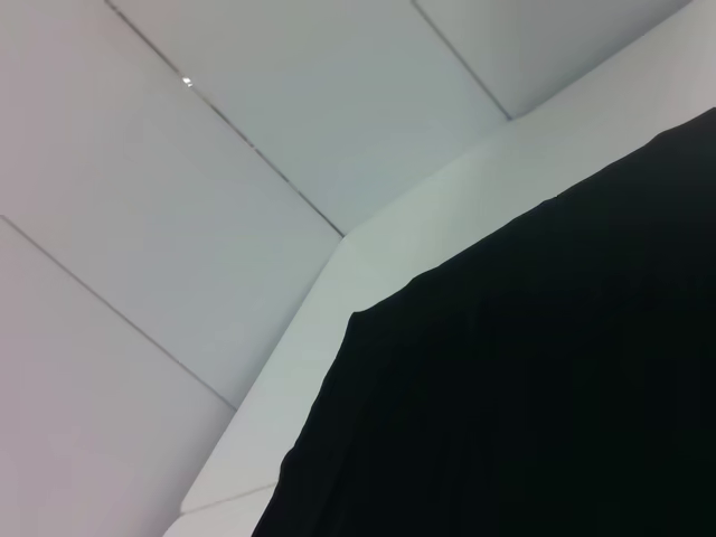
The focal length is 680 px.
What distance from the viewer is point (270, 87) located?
1.073 meters

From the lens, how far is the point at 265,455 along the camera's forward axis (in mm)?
779

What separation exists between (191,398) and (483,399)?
592 millimetres

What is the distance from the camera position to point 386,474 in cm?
54.6

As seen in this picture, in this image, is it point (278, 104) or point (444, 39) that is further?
point (278, 104)

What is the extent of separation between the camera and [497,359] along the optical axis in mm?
546

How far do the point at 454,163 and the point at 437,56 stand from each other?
168 millimetres

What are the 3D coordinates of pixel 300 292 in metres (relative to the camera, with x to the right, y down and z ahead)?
(-0.111, 0.038, 1.165)

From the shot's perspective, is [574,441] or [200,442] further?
[200,442]

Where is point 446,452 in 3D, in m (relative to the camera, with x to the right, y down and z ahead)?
(0.061, 0.135, 0.505)

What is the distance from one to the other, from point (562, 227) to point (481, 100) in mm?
417

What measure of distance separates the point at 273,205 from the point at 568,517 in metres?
0.881

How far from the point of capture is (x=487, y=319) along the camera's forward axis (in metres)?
0.608

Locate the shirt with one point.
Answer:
[536,382]

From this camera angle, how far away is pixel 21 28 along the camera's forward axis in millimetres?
982

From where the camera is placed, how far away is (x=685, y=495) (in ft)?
1.084

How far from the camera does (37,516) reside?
81.4 cm

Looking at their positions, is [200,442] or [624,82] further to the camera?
[200,442]

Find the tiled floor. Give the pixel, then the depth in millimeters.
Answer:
(168, 169), 1071 millimeters
